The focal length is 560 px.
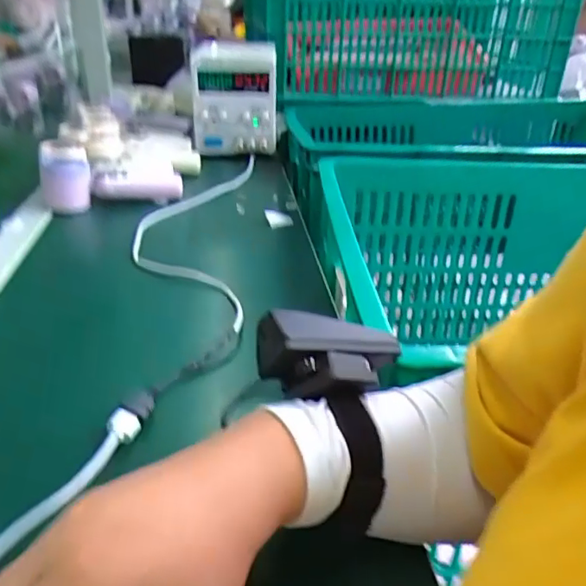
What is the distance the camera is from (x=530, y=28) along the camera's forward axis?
1.119 meters

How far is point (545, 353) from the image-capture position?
0.218 meters

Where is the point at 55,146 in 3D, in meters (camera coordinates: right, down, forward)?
(-0.306, -0.189, 0.719)

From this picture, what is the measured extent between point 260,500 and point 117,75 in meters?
1.996

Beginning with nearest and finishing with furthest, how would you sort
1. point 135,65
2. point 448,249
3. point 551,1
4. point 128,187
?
point 128,187, point 448,249, point 551,1, point 135,65

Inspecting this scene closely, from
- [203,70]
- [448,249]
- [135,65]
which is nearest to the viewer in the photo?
[448,249]

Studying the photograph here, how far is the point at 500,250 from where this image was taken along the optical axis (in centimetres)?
78.6

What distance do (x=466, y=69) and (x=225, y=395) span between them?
3.266ft

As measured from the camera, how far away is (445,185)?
731 mm

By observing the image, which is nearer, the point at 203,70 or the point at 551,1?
the point at 203,70

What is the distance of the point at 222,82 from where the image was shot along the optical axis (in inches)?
34.61

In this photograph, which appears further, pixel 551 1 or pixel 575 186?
pixel 551 1

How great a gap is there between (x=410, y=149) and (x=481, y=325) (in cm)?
30.7

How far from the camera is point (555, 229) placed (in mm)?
778

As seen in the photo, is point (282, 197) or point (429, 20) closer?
point (282, 197)

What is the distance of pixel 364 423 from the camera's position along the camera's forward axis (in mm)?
258

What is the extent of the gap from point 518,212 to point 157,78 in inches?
38.78

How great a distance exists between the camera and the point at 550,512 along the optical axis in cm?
17.0

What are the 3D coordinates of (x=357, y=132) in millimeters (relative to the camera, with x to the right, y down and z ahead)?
(140, -350, 1216)

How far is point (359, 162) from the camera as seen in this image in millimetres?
734

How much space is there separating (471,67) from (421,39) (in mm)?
119

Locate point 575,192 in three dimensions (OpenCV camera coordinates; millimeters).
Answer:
(376, -134, 743)

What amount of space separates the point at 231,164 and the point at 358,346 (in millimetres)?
668
